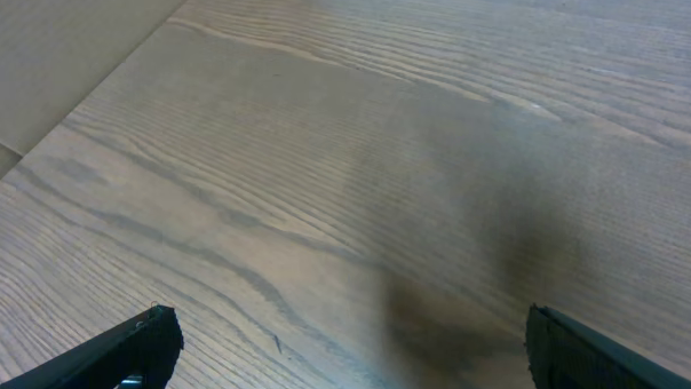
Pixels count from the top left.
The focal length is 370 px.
Operator: Of the point at [98, 363] and the point at [36, 65], is the latter farther from the camera?
[1] Yes
[2] No
Robot: 1
Operator: Under 5 inches from the camera, the point at [334, 207]?
[1] No
[2] Yes
Robot: 1
Operator: How much larger is the depth of the point at [458, 57] than that of the point at [634, 330]?
[1] 14 inches
[2] 23 inches
[3] 9 inches
[4] 6 inches
Robot: 4
Operator: Which of the point at [383, 32] and the point at [420, 362] is at the greater distance from the camera?
[1] the point at [383, 32]
[2] the point at [420, 362]
Robot: 1
